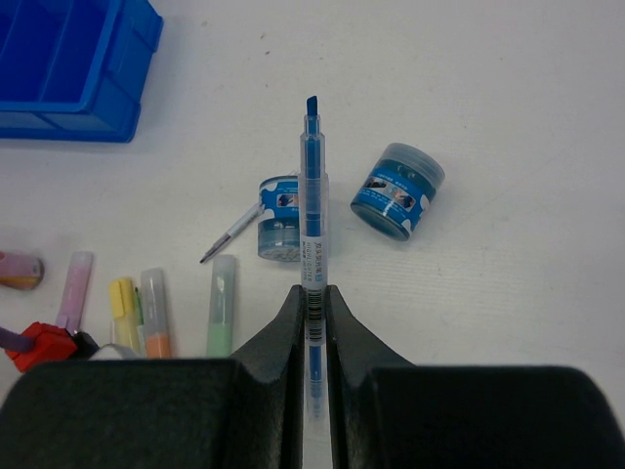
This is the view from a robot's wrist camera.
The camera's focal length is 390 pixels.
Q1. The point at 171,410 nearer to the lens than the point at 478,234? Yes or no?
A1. Yes

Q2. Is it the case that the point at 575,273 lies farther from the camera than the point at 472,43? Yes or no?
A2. No

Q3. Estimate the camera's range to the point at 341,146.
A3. 42.6cm

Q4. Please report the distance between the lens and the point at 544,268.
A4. 35.7cm

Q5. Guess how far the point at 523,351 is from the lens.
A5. 34.4cm

